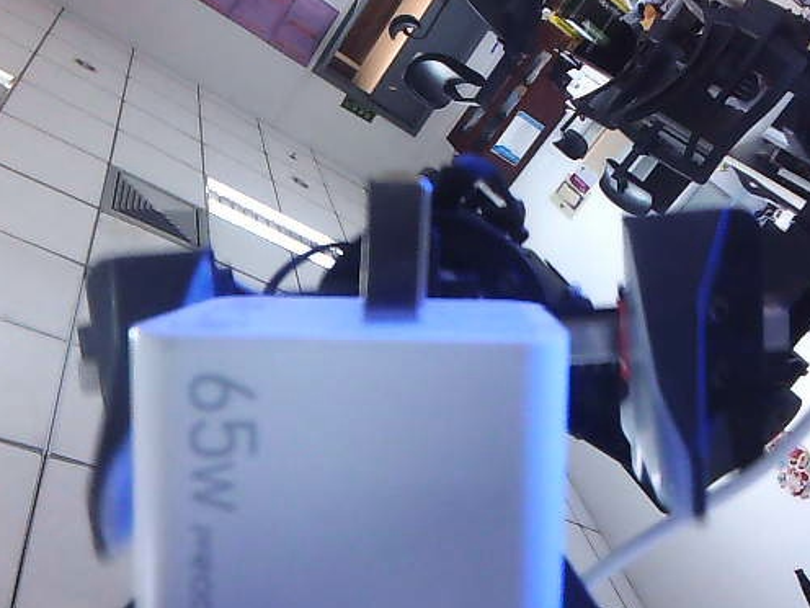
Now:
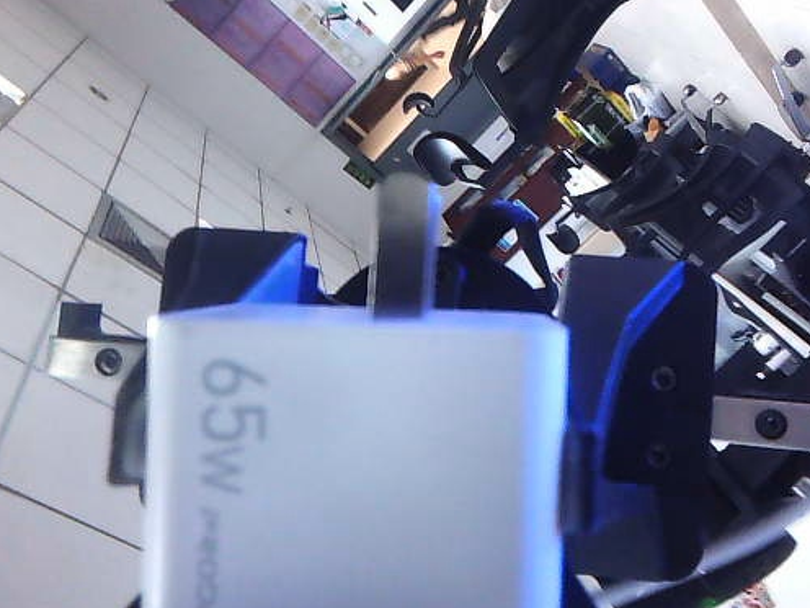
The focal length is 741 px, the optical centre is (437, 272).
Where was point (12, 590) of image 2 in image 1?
[92, 551]
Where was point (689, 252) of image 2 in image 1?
[698, 137]
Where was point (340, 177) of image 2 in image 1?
[339, 114]
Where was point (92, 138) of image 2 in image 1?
[87, 111]
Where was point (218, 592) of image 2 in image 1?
moved
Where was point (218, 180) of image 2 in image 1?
[218, 136]
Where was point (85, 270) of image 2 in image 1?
[105, 243]
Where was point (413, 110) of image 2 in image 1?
[401, 34]
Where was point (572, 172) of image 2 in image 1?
[572, 74]
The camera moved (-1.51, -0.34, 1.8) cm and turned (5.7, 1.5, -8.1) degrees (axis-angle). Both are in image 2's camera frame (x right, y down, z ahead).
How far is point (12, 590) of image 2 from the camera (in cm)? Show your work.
Same point in image 1: (92, 551)
Lens distortion: small
With the camera's turn undone = (92, 551) rotated by (-5.7, -1.5, 8.1) degrees = (10, 586)
Disparity in y = 586 - 590 = -4 px, too small to triangulate
Estimated depth ≈ 204.7 cm
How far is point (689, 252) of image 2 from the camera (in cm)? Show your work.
Same point in image 1: (698, 137)
Lens distortion: small
With the camera's turn undone = (698, 137) rotated by (-5.7, -1.5, 8.1) degrees = (685, 249)
Disparity in x = 685 - 689 = -4 px, too small to triangulate
Estimated depth ≈ 316.3 cm
